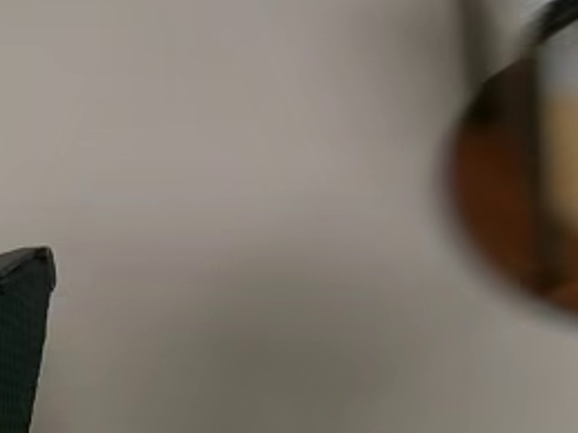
The camera depth at the spot at pixel (545, 233) is 246 mm.
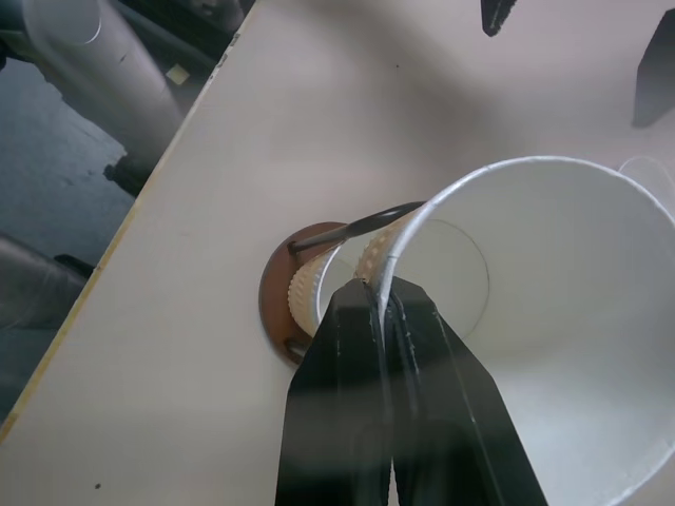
The camera depth at the spot at pixel (204, 346) is 258 mm.
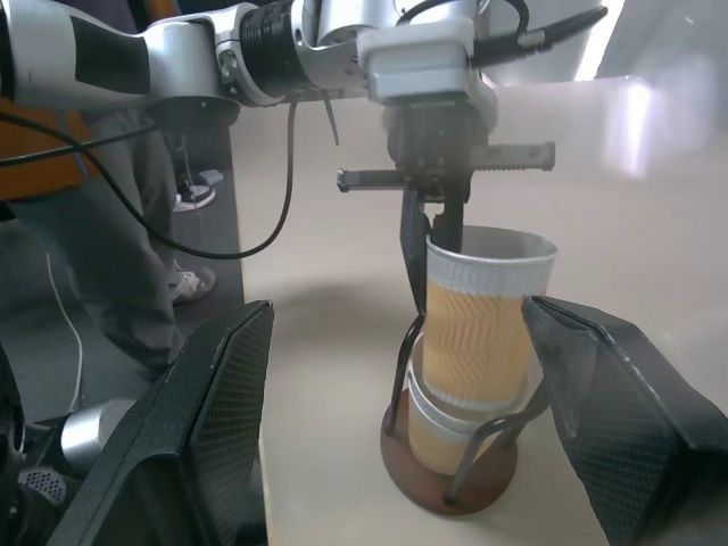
The camera depth at the spot at pixel (473, 418) is 244 mm.
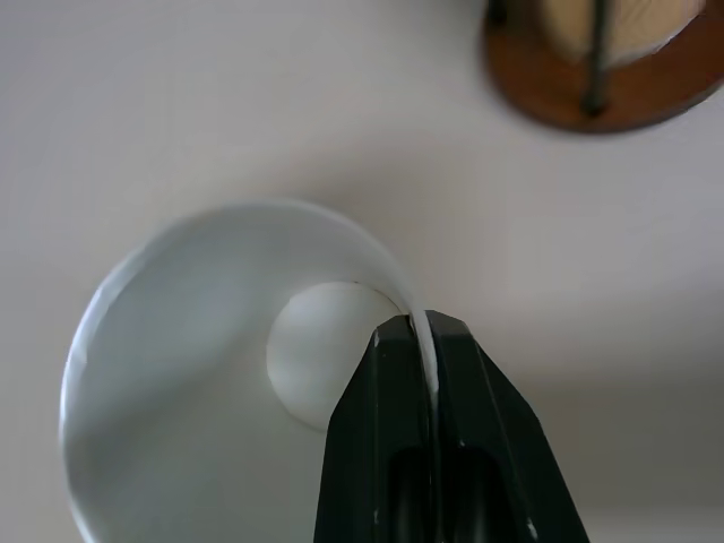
The camera depth at the spot at pixel (373, 296) is 131 mm.
